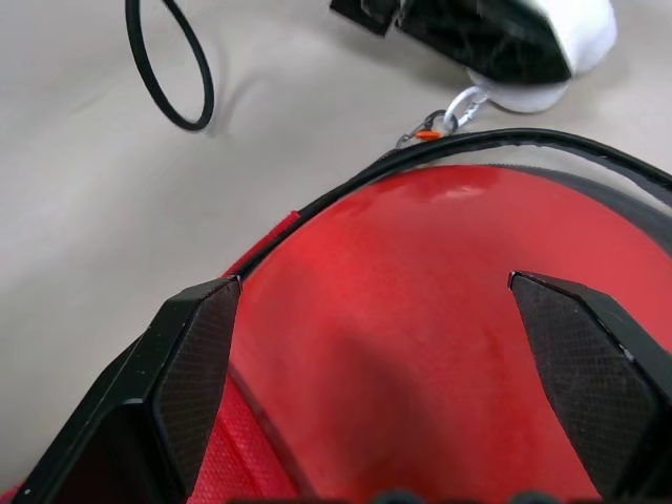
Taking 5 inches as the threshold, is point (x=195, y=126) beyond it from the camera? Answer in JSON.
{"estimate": true}
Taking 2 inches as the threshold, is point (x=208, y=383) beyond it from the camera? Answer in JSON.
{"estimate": true}
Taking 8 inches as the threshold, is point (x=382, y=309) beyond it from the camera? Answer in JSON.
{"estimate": false}
